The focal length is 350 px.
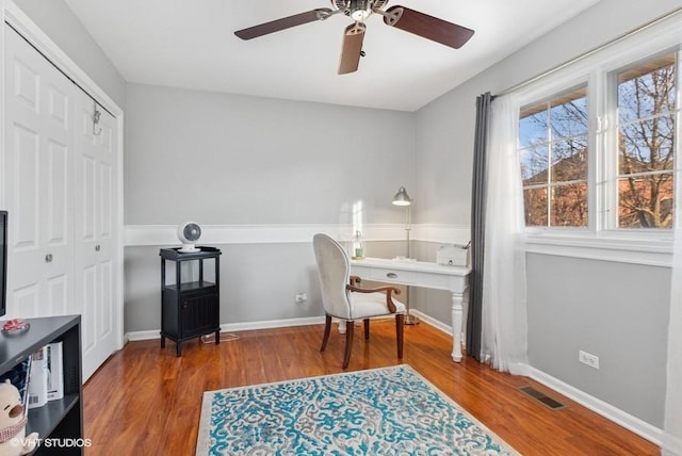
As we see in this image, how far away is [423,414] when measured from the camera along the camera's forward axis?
2.09 m

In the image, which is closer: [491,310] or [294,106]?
[491,310]

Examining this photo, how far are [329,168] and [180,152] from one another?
158 cm

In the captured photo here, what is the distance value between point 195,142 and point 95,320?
187 cm

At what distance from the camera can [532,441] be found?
186cm

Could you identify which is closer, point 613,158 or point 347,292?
point 613,158

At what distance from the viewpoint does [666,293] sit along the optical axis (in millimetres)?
1818

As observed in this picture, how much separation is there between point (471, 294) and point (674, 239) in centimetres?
148

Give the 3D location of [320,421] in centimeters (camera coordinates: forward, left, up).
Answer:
(203, 12, -112)

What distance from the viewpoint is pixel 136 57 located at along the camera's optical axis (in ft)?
9.50

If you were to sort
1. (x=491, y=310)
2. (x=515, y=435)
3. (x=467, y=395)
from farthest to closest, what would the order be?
(x=491, y=310) → (x=467, y=395) → (x=515, y=435)

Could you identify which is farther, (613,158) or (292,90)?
(292,90)

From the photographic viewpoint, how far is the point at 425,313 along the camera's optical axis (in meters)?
4.04

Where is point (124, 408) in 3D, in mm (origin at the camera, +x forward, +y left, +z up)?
(2189, 1359, -1132)

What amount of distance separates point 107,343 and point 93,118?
1.83 m

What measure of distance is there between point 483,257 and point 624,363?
1129 millimetres

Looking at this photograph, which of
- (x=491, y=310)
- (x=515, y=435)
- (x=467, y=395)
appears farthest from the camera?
(x=491, y=310)

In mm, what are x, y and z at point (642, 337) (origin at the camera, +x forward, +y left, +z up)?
(1929, -1662, -603)

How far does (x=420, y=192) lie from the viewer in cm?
425

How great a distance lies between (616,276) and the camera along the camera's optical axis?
81.0 inches

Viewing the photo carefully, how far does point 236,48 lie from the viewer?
2744mm

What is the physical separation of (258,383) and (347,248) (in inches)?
76.0

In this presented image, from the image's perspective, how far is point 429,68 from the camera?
10.2ft
